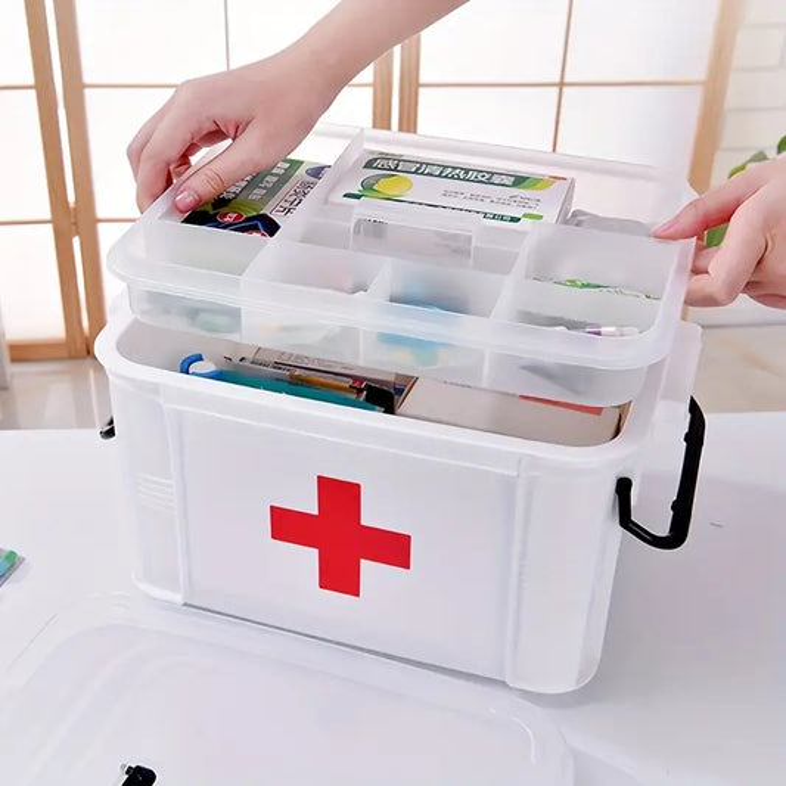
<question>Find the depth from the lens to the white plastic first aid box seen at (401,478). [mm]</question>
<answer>Close to 902 millimeters.</answer>
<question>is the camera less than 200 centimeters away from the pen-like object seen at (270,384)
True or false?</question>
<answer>True.</answer>
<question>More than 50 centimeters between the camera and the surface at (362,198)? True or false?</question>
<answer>True.</answer>
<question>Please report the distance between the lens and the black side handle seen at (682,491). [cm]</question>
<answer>91.9 centimeters from the camera.</answer>
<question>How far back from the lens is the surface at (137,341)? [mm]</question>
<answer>987 millimeters, roughly.</answer>
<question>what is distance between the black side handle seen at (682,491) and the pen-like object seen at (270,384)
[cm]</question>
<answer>Estimated: 23.3 centimeters.</answer>
